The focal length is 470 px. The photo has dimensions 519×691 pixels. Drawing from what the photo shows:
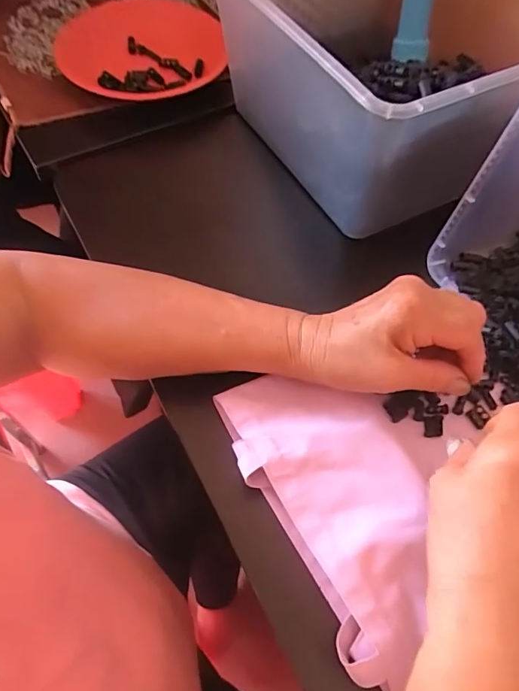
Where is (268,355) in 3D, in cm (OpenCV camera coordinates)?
(0.6, 1.0, 33.2)

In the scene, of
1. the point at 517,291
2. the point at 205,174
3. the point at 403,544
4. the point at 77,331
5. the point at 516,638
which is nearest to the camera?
the point at 516,638

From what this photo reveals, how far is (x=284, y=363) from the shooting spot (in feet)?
1.093

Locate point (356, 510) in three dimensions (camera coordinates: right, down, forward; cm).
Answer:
(6.5, 11.2, 30.2)

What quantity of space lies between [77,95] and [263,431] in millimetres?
438

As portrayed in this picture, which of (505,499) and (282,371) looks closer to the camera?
(505,499)

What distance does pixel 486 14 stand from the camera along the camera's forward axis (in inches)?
22.15

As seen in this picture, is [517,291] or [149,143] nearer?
[517,291]

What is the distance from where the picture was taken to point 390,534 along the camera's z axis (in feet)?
0.945

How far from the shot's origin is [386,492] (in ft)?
1.025

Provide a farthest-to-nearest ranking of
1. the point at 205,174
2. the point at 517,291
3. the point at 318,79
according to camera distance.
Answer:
the point at 205,174 > the point at 517,291 > the point at 318,79

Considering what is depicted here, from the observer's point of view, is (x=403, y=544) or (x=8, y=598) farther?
(x=403, y=544)

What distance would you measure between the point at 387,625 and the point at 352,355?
166mm

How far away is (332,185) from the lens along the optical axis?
45.3 cm

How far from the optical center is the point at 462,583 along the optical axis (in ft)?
0.696

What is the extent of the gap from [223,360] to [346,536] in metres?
0.147

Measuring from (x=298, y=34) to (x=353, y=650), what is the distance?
0.411m

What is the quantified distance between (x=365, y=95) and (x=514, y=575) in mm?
310

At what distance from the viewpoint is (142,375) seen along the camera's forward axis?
1.165 feet

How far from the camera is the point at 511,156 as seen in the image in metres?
0.371

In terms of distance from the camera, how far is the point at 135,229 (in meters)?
0.541

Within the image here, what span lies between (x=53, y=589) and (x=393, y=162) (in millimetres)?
381

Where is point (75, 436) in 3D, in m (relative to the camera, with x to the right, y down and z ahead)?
(-0.473, 0.242, 1.172)
